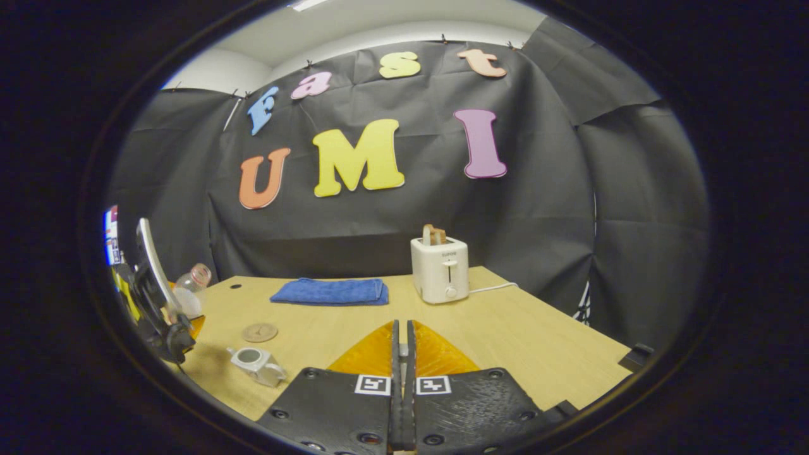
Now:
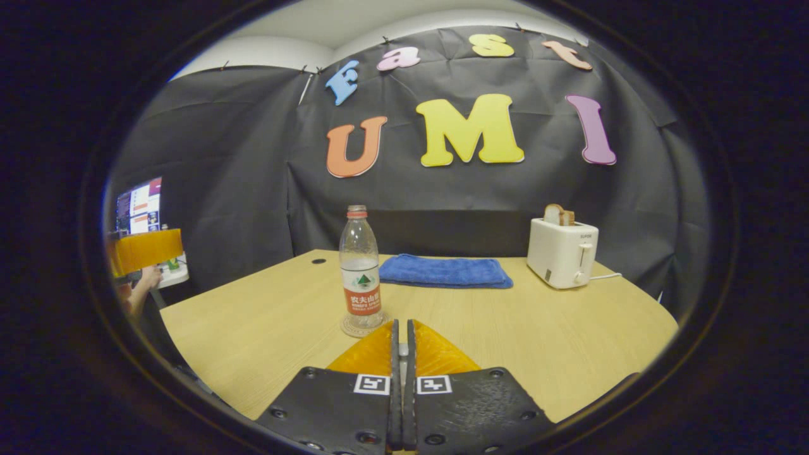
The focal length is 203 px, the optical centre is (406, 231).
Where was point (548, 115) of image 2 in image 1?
[434, 135]
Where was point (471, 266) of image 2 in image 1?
[355, 286]
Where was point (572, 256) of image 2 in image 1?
[438, 274]
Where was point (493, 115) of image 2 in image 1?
[378, 142]
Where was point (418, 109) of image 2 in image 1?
[315, 140]
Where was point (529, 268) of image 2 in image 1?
[413, 285]
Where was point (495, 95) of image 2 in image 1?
[383, 120]
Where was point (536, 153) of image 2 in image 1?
[416, 176]
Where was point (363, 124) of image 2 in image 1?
[270, 155]
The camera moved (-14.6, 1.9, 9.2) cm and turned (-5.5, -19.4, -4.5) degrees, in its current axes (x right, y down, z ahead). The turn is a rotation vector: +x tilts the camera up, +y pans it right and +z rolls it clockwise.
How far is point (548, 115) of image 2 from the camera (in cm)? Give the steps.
Same point in image 1: (434, 135)
Lens distortion: too large to triangulate
Depth by eye ≈ 45.8 cm
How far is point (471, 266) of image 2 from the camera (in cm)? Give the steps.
Same point in image 1: (355, 286)
Lens distortion: too large to triangulate
Depth by eye ≈ 55.1 cm
